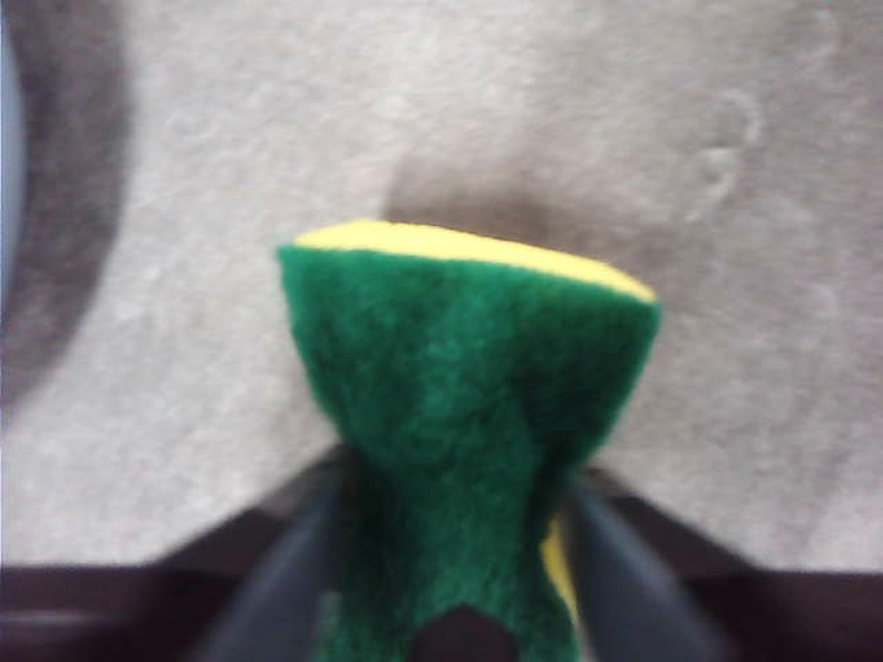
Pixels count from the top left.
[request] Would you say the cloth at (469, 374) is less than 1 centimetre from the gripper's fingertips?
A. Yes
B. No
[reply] B.
